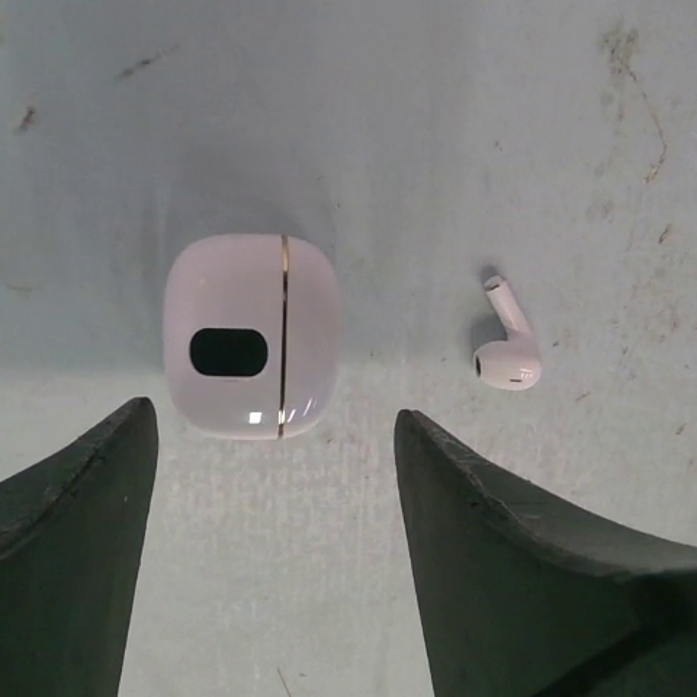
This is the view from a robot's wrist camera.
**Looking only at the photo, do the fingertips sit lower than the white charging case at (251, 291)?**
yes

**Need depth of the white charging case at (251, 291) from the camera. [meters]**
0.148 metres

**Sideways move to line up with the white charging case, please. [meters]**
left: 0.004 metres

